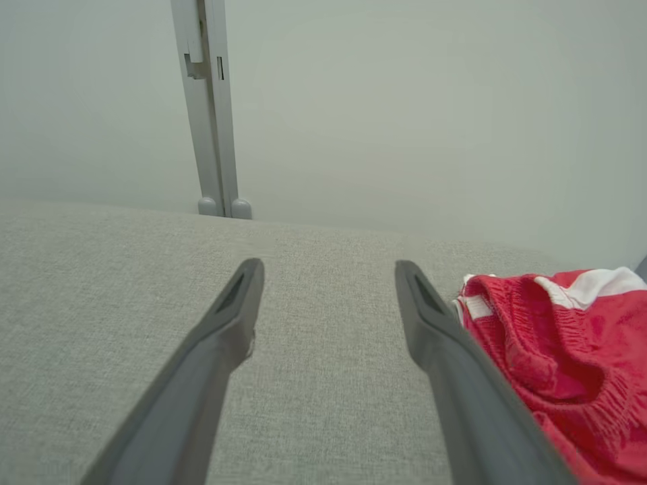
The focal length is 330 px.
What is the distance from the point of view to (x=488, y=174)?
63.5 centimetres

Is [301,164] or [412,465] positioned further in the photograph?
[301,164]

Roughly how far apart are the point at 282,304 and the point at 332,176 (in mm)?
417

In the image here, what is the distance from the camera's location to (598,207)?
0.664 meters

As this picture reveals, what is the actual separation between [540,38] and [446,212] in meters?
0.322

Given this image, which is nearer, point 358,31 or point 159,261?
point 159,261

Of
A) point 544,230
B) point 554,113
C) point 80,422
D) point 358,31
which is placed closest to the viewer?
point 80,422

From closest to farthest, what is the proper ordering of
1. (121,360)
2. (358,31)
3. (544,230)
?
(121,360) → (358,31) → (544,230)

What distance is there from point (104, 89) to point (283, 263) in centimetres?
50.9

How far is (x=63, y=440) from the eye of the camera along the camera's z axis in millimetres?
176

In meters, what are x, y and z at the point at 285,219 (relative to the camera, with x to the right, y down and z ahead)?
(-0.080, -0.049, 0.706)

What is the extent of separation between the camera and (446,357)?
74 millimetres

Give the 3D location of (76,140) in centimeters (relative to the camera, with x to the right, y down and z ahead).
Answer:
(-47.0, -19.5, 61.6)

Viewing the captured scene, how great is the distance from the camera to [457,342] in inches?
2.99

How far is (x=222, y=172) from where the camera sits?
0.653m

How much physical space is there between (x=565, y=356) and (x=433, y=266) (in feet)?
0.539

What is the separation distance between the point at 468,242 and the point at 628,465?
277 millimetres

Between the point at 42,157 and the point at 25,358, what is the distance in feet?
1.995

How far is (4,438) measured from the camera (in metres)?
0.172

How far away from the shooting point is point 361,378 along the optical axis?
0.226m

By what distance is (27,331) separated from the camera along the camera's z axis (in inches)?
8.97

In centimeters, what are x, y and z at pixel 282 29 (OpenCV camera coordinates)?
(-6.4, -33.3, 51.5)

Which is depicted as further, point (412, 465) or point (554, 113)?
point (554, 113)
